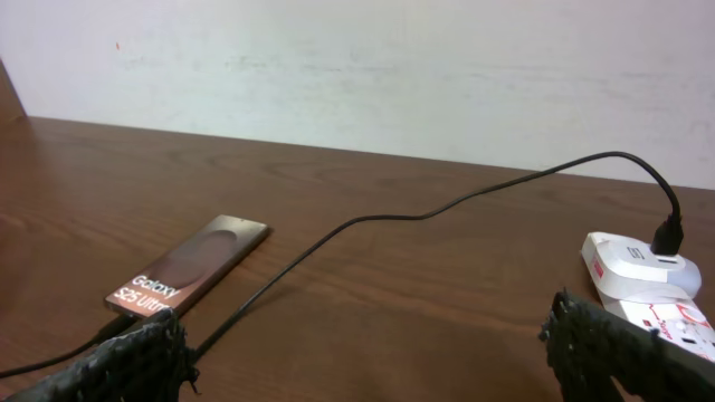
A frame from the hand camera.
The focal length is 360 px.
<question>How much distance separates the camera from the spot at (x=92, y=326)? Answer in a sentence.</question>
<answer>From where the picture was taken, the spot at (x=92, y=326) is about 31.0 centimeters away.</answer>
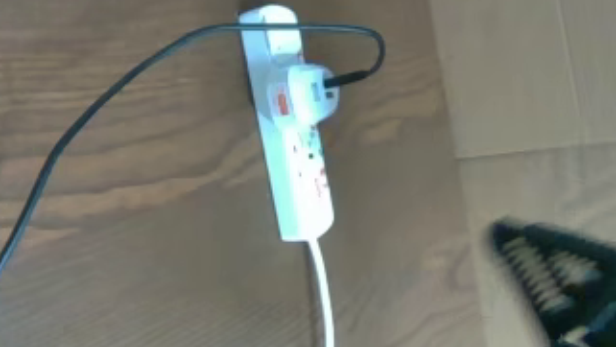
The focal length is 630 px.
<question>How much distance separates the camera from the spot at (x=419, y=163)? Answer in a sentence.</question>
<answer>From where the picture was taken, the spot at (x=419, y=163) is about 81.1 centimeters away.</answer>
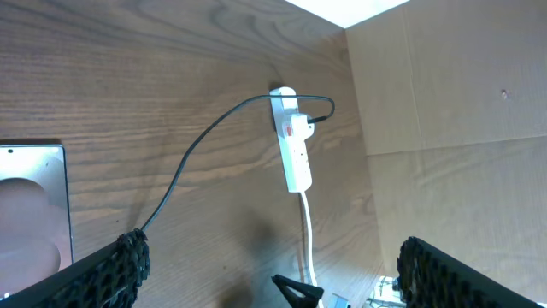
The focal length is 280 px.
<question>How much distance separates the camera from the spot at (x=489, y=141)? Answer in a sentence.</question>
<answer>From where the picture was taken, the spot at (x=489, y=141) is about 69.3 centimeters away.</answer>
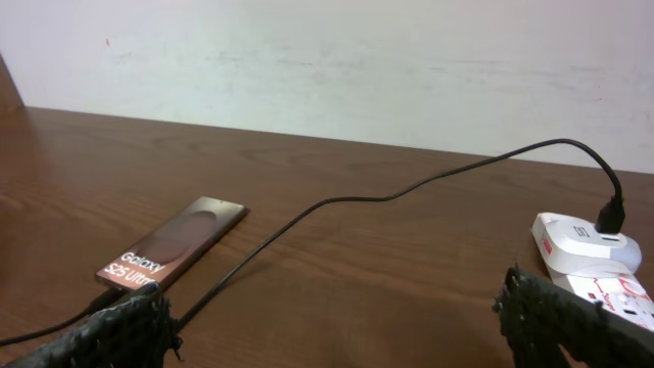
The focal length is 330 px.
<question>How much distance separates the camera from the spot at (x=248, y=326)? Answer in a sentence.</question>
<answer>From where the picture was taken, the spot at (x=248, y=326) is about 28.3 centimeters away.</answer>
